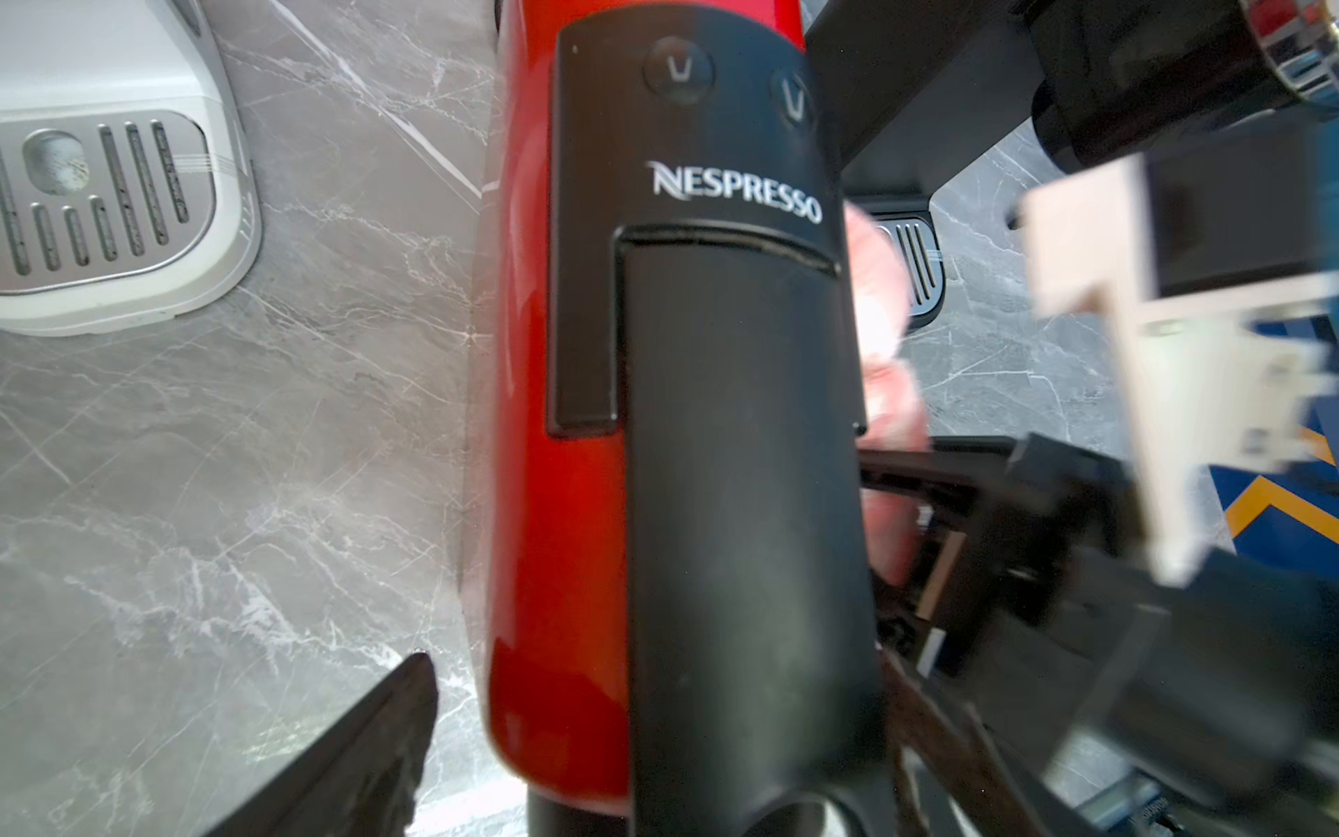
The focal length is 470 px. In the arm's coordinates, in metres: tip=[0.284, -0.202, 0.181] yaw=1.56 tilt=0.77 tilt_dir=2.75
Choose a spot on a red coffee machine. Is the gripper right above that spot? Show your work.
Red coffee machine: at (685, 704)
Going straight down, the gripper lands at: (655, 676)
Error right in the image ≈ -0.005 m (as if seen from straight overhead; perspective puts the point's pixel right of the landing spot)
Error up in the image ≈ 0.003 m
Image right, in the arm's axes = (cos(yaw), sin(yaw)) = (cos(1.56), sin(1.56)) = (0.011, 1.000)
Image up, in the arm's axes = (-sin(yaw), cos(yaw)) = (-1.000, 0.011)
Move = error right × image right + error up × image up = -0.005 × (0.011, 1.000) + 0.003 × (-1.000, 0.011) = (-0.003, -0.005) m
Goal = tip + move = (0.284, -0.202) + (-0.003, -0.005) = (0.281, -0.207) m
Distance to move = √((-0.003)² + (-0.005)²) = 0.006 m
Lined up (within 0.02 m)? 0.006 < 0.02, so yes
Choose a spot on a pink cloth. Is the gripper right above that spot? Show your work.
Pink cloth: at (881, 280)
Going straight down, the gripper lands at: (655, 676)
Error right in the image ≈ 0.085 m
Error up in the image ≈ 0.103 m
Image right, in the arm's axes = (cos(yaw), sin(yaw)) = (cos(1.56), sin(1.56)) = (0.011, 1.000)
Image up, in the arm's axes = (-sin(yaw), cos(yaw)) = (-1.000, 0.011)
Move = error right × image right + error up × image up = 0.085 × (0.011, 1.000) + 0.103 × (-1.000, 0.011) = (-0.102, 0.086) m
Goal = tip + move = (0.284, -0.202) + (-0.102, 0.086) = (0.182, -0.116) m
Distance to move = √((-0.102)² + 0.086²) = 0.133 m
Lined up (within 0.02 m)? 0.133 ≥ 0.02, so no
